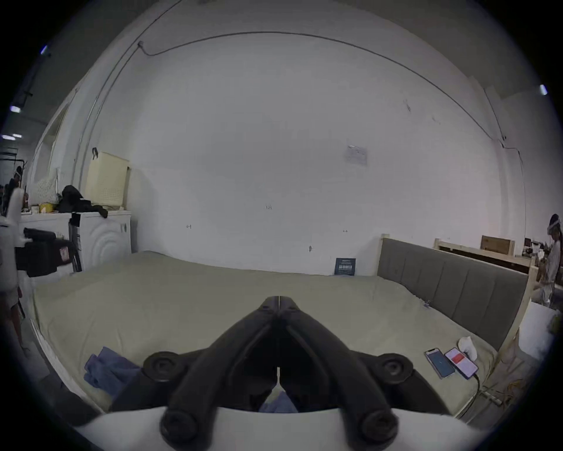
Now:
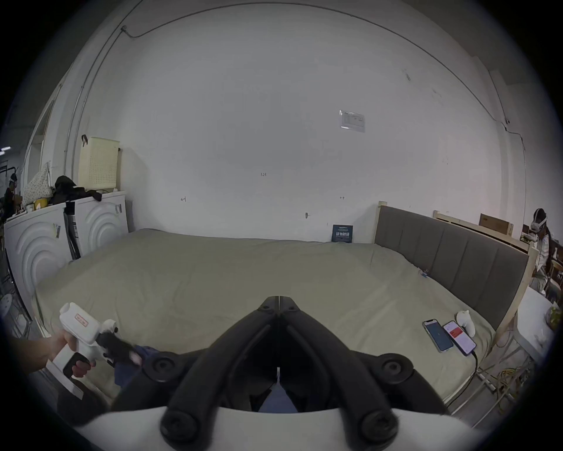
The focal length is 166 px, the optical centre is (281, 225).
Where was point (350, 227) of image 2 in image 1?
[353, 260]
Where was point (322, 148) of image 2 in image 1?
[326, 182]
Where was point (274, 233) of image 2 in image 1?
[277, 265]
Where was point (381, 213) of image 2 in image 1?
[383, 245]
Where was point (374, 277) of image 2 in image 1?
[377, 310]
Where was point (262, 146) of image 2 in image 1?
[268, 179]
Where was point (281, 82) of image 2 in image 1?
[289, 116]
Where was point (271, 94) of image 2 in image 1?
[279, 127]
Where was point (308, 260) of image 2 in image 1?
[311, 294]
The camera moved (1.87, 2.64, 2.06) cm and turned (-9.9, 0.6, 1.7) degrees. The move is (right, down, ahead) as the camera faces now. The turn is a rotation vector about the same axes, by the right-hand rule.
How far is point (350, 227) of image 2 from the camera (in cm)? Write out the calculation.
In image 1: (353, 260)
Lens distortion: small
Without the rotation = (353, 260) rotated by (9.9, -0.6, -1.7) degrees = (350, 229)
Shift in y = 229 − 227 = 2 px, too small to triangulate
Depth ≈ 126.6 cm
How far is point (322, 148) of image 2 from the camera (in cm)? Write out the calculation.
In image 1: (326, 182)
Lens distortion: too large to triangulate
Depth ≈ 112.5 cm
